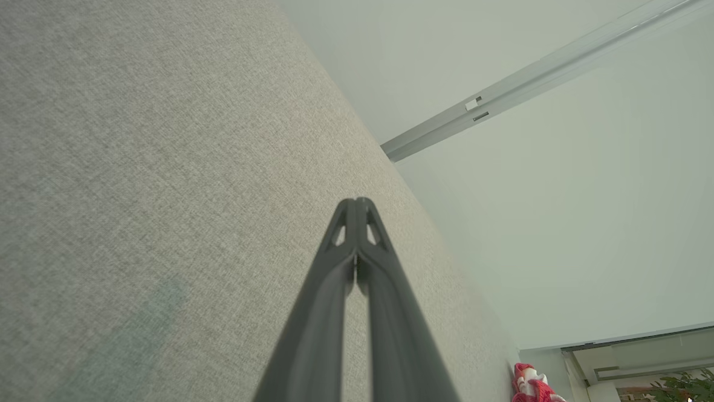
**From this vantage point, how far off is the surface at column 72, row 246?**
109mm

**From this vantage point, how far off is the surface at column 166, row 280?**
132mm

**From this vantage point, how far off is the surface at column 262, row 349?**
159mm

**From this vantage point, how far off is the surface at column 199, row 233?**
151mm

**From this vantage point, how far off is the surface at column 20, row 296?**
93mm

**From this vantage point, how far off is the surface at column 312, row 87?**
304mm

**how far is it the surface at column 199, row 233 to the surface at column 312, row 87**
207mm

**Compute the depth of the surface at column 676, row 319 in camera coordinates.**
867mm

